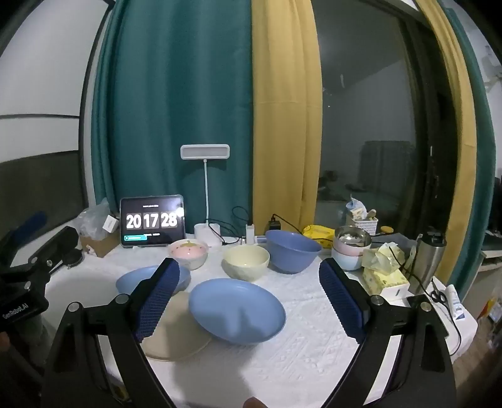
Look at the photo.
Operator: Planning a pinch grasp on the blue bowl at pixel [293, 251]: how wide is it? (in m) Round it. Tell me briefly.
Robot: Close to 0.13 m.
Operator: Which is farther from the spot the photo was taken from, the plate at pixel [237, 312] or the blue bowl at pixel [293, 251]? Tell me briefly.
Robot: The blue bowl, I'd say.
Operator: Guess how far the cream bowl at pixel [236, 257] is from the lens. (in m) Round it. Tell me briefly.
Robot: 0.53 m or so.
